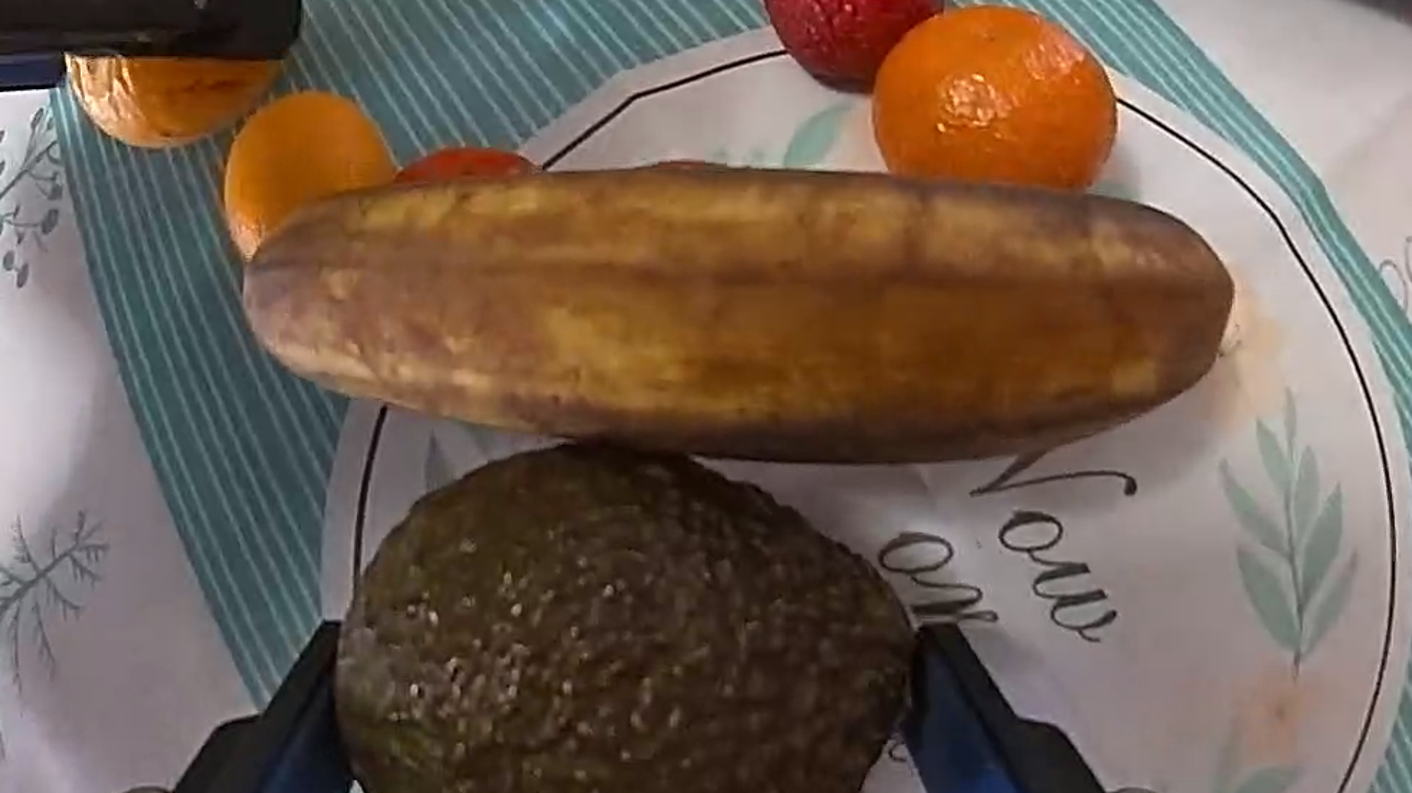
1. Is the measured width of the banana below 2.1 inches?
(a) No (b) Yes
b
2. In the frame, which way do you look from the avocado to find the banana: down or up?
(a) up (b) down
a
